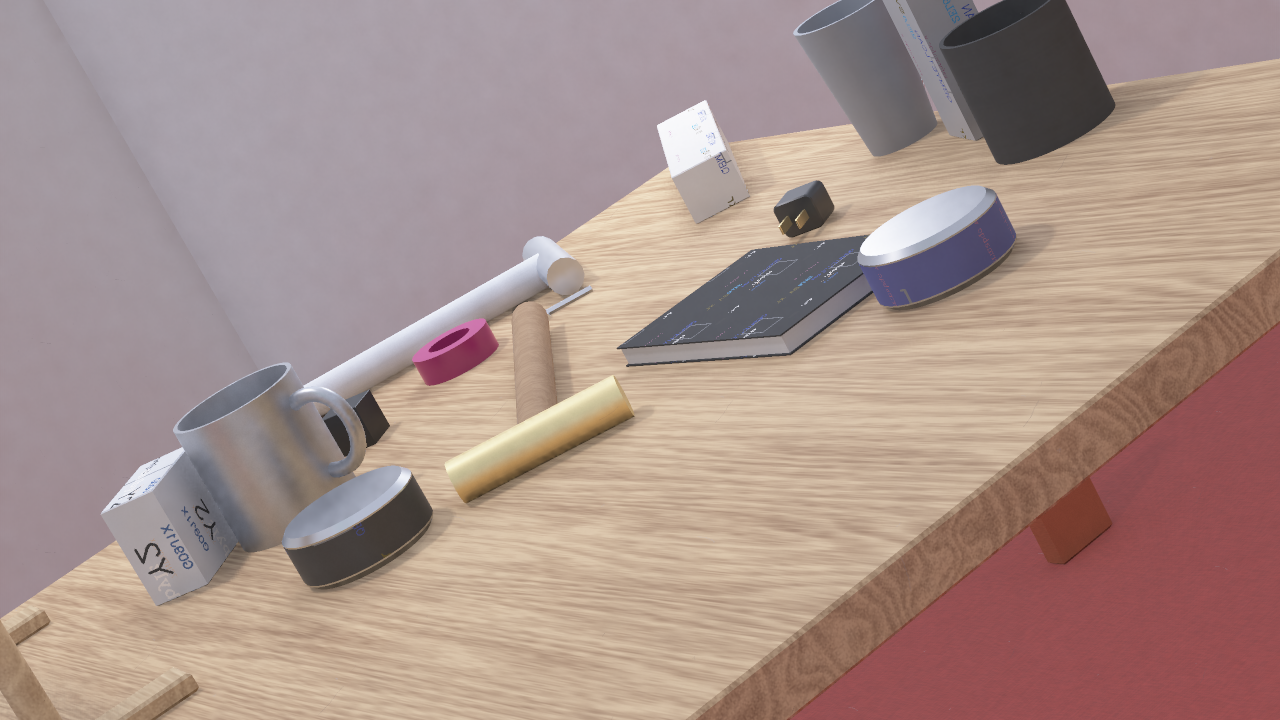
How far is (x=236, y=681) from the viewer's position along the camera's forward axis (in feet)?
5.074

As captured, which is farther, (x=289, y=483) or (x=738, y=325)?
(x=289, y=483)

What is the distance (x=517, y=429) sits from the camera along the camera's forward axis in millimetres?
1628

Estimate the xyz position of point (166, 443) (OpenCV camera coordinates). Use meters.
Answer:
(-0.927, 0.163, 5.550)

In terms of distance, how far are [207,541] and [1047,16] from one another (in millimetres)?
611

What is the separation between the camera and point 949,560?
1.253m

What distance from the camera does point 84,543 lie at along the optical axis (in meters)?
5.242

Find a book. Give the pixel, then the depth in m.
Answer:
(757, 306), 1.663 m

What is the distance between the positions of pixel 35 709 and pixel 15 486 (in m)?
3.688

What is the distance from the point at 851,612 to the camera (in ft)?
4.026

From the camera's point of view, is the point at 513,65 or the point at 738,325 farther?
the point at 513,65

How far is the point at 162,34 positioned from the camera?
5628mm

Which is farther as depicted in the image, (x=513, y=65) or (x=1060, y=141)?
(x=513, y=65)

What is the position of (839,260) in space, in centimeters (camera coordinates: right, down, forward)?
(11.7, -5.8, 166.6)

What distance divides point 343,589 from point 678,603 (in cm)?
34.2

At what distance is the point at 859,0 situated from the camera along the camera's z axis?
1.918 meters

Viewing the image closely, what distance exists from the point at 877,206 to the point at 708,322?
17.0 cm

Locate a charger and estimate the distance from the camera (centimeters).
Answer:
(803,209), 181.1 centimeters

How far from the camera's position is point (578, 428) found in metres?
1.621
